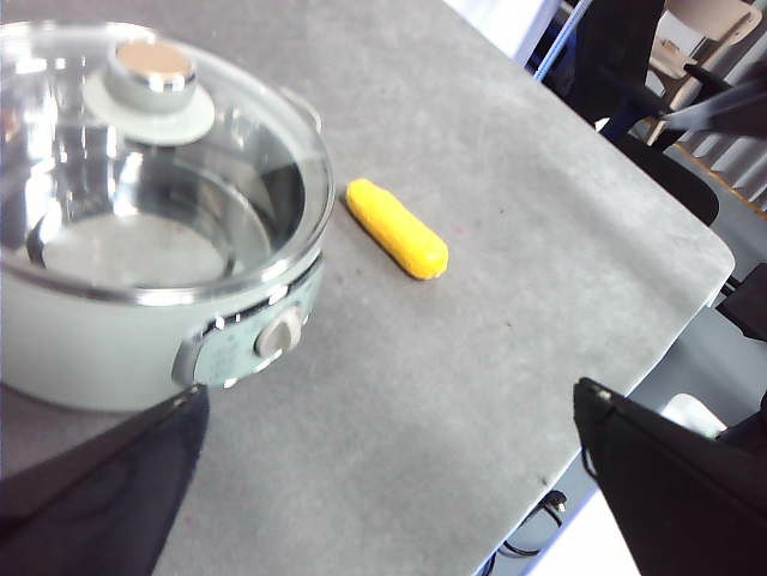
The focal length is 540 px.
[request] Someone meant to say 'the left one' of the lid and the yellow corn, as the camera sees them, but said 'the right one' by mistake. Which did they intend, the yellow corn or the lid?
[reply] the lid
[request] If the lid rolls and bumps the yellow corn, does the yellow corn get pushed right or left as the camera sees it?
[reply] right
